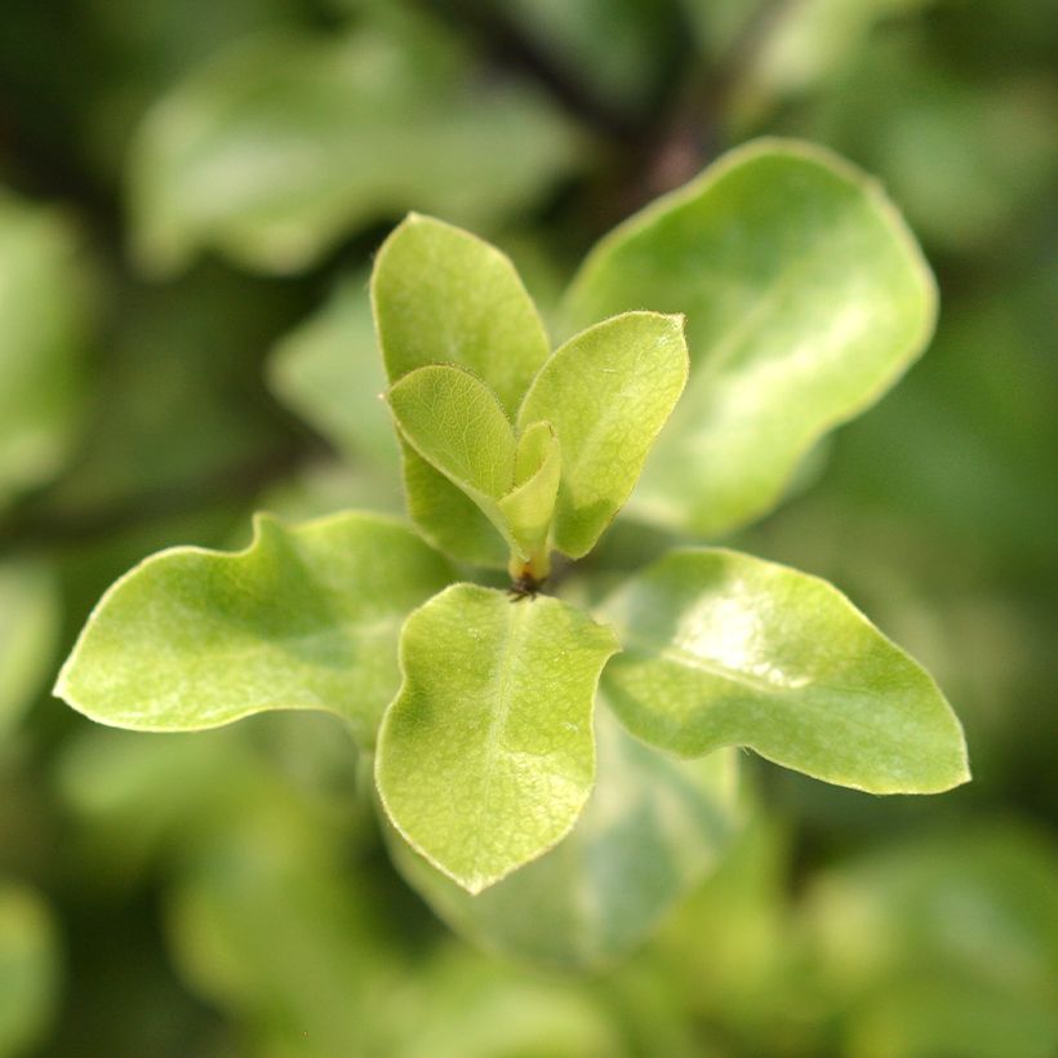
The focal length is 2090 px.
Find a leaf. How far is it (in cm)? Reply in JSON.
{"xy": [334, 143], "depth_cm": 26.4}
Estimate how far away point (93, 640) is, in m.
0.164
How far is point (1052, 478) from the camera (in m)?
0.296
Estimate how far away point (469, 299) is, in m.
0.175
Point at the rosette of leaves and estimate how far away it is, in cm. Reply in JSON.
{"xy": [541, 490], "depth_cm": 16.5}
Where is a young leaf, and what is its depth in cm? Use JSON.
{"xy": [764, 319], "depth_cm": 19.2}
